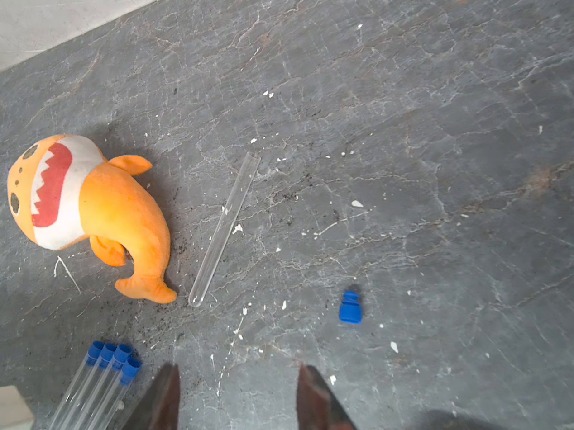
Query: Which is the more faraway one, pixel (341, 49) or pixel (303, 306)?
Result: Pixel (341, 49)
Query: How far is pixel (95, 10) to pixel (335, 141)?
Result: 47.8 centimetres
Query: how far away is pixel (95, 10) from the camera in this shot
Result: 45.9 centimetres
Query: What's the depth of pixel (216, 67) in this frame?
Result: 35.8 centimetres
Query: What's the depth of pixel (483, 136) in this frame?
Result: 25.8 centimetres
